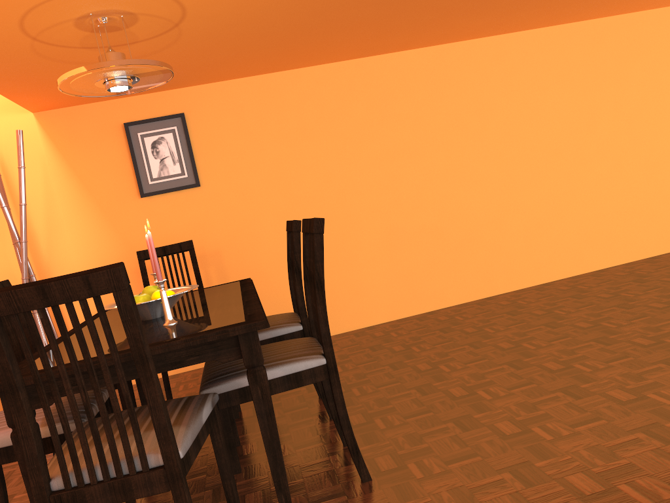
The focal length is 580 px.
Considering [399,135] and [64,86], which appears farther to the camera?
[399,135]

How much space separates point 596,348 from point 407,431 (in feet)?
3.27

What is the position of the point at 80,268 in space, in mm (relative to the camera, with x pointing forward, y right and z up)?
(3490, -1529, -104)

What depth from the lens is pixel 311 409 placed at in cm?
246

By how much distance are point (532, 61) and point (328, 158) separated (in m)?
1.56

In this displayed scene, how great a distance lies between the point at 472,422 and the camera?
200cm

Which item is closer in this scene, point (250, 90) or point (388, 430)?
point (388, 430)

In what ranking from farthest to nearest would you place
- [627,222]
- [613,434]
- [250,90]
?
[627,222], [250,90], [613,434]

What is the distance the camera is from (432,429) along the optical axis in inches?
79.0

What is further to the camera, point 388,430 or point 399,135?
point 399,135

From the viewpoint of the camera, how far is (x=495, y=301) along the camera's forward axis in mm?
3776

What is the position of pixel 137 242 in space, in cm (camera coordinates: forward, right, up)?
(354, -120, 5)

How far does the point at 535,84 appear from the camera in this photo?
13.0 feet

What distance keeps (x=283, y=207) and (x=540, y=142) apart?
1818 mm

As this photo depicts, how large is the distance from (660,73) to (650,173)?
71cm

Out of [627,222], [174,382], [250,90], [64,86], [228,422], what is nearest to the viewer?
[228,422]

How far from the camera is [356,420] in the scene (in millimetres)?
2228

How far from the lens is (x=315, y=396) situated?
2617mm

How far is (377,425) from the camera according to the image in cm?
214

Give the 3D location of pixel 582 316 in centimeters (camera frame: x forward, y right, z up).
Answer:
(301, 128, -34)

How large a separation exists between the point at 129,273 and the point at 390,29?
210cm

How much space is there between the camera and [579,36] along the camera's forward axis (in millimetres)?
3996

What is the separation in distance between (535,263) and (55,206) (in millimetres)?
3116
